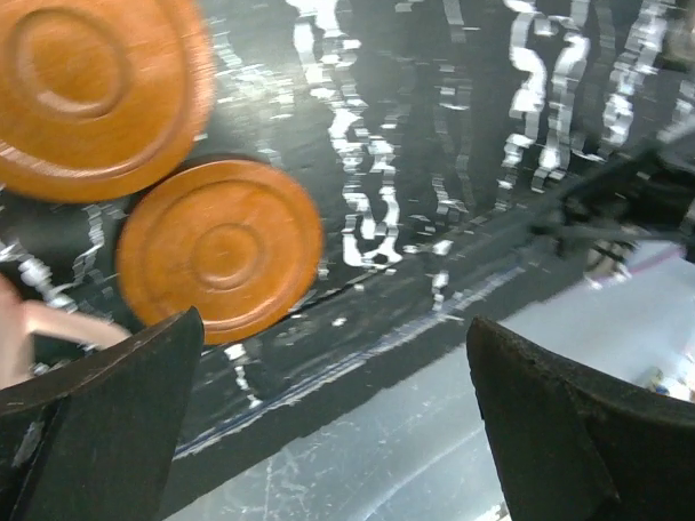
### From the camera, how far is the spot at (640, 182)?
Looks like 396 millimeters.

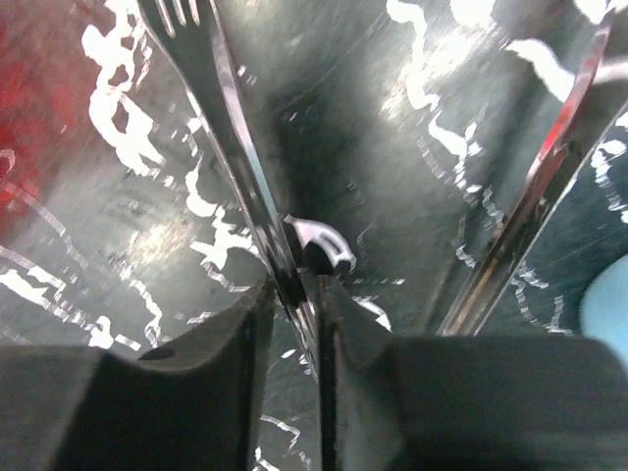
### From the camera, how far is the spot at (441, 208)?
Looks like 132 millimeters.

